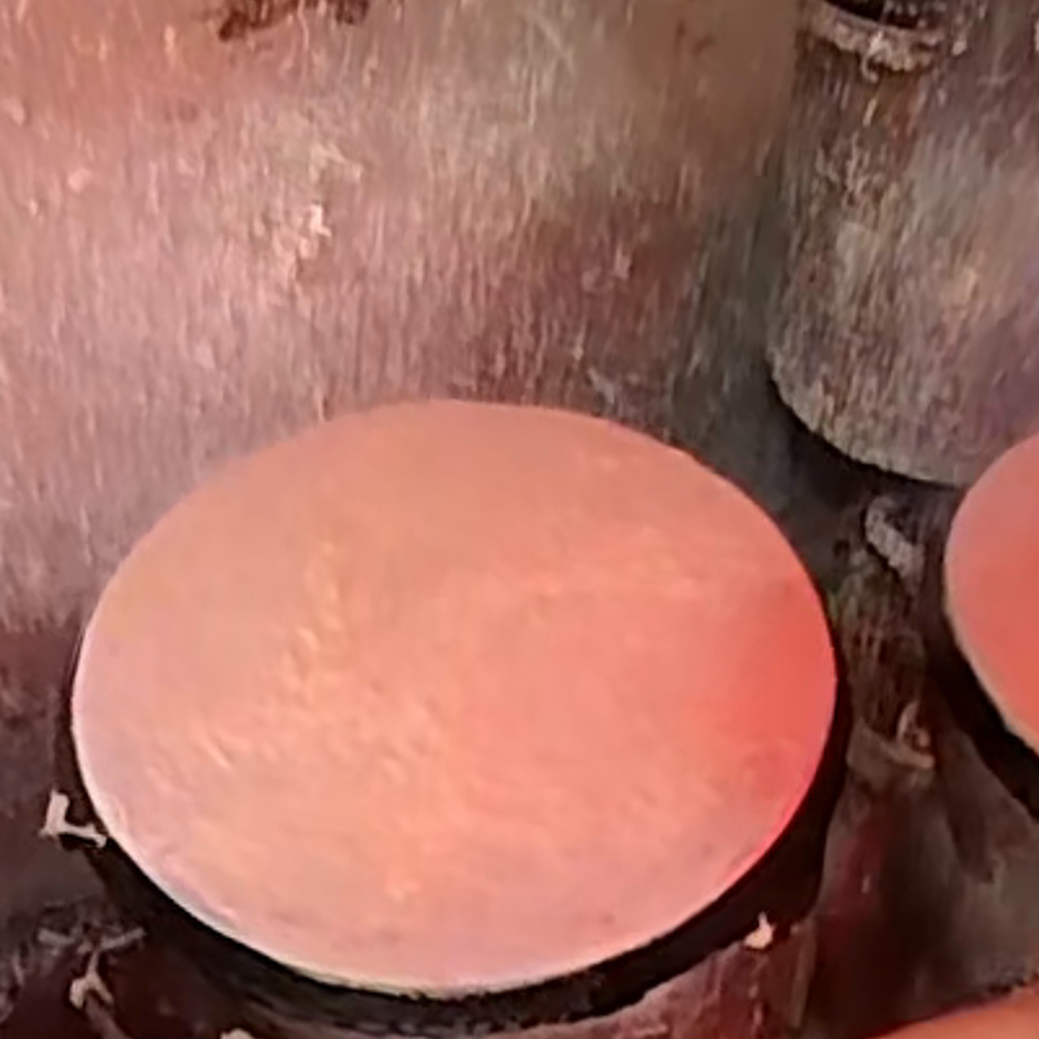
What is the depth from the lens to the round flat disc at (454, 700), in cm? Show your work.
Edge pixels: (70, 700), (837, 700)
Physical size across the view ≈ 39.2 cm
Apparent size = 837 − 70 = 767 px
Focal length ≈ 1480 px
Depth = focal length × physical size / apparent size = 1480 × 39.2 / 767 = 75.6 cm
